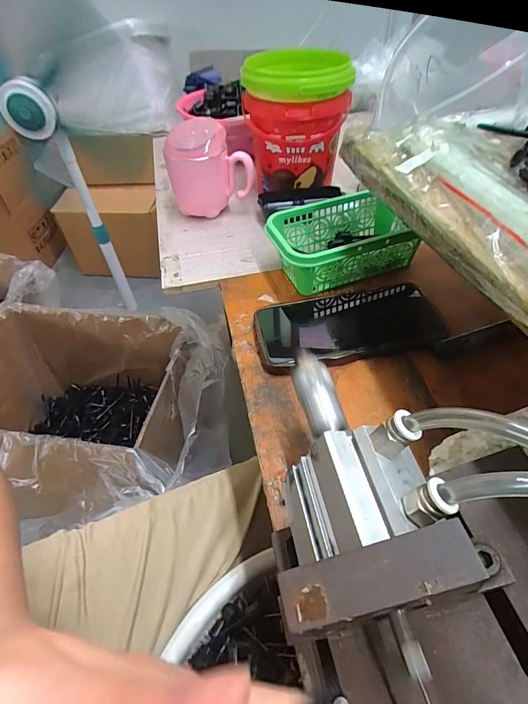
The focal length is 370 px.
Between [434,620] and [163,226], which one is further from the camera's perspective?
[163,226]

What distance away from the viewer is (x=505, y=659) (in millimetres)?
155

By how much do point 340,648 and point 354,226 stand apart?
38.8 centimetres

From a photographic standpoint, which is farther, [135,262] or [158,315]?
[135,262]

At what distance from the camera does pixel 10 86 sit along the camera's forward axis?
2.446 ft

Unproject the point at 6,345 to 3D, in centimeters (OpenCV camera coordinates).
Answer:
(-56.4, -1.4, 80.9)

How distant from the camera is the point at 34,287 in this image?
0.913 meters

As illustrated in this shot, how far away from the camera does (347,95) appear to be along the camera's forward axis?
43.5cm

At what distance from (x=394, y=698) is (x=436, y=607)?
0.134ft

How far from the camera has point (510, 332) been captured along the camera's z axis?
323 mm

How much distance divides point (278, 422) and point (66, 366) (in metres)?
0.819

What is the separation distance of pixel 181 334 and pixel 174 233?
0.279 metres

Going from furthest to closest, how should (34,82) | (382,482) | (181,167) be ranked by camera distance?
(34,82) > (181,167) > (382,482)

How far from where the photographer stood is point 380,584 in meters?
0.128

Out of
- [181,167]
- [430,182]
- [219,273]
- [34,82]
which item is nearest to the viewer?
[430,182]

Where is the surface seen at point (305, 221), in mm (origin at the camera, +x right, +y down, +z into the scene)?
(45, -143, 405)

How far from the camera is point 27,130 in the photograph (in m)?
0.817

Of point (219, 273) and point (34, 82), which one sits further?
point (34, 82)

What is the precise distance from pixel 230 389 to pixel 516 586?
549mm

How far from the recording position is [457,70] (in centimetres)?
50.0

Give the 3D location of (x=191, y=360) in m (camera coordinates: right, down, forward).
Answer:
(-0.134, 0.015, 0.682)

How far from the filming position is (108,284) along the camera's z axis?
1568 millimetres

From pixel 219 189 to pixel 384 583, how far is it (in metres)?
0.531
